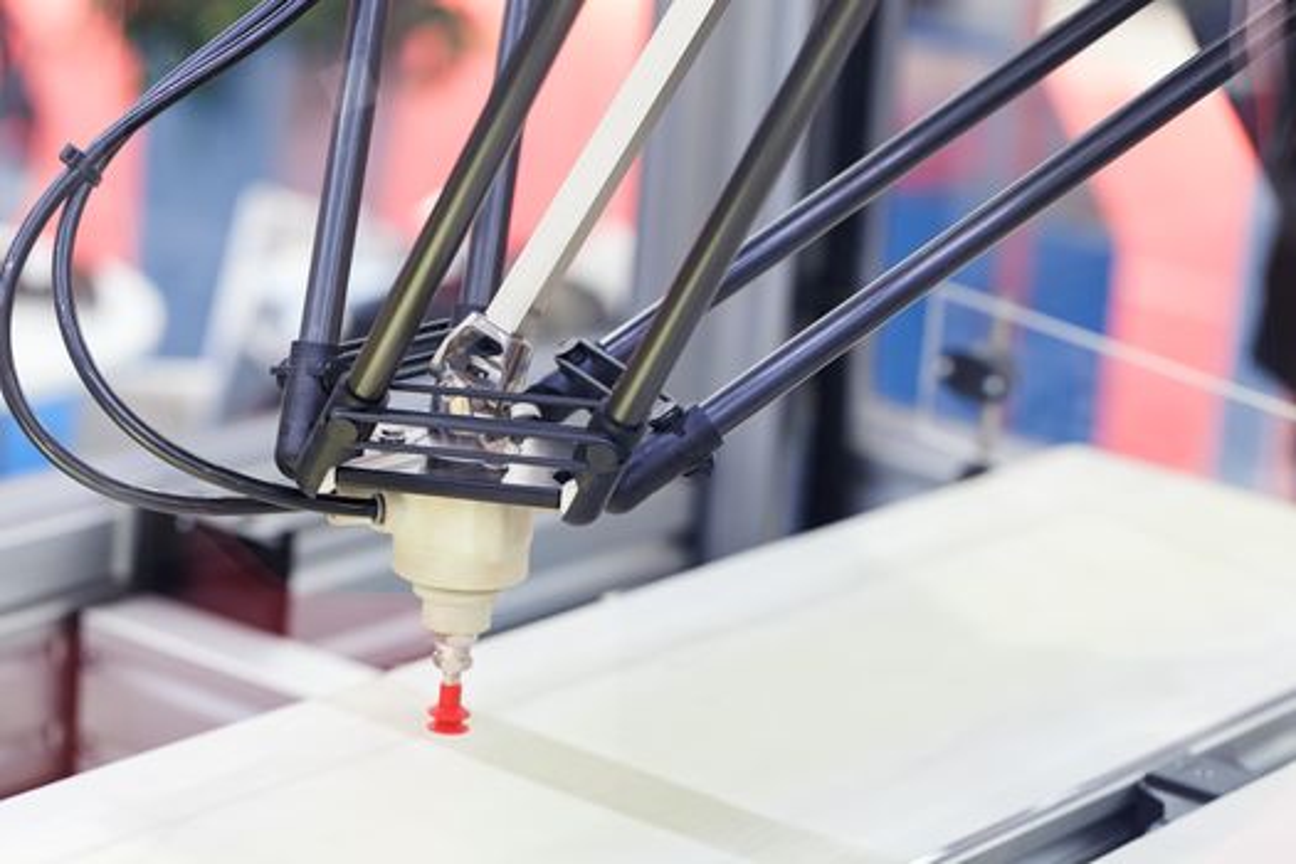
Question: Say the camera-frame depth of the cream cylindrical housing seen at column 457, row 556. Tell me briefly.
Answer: 189 centimeters.

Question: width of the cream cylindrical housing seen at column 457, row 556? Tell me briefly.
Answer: 8 centimeters, roughly.

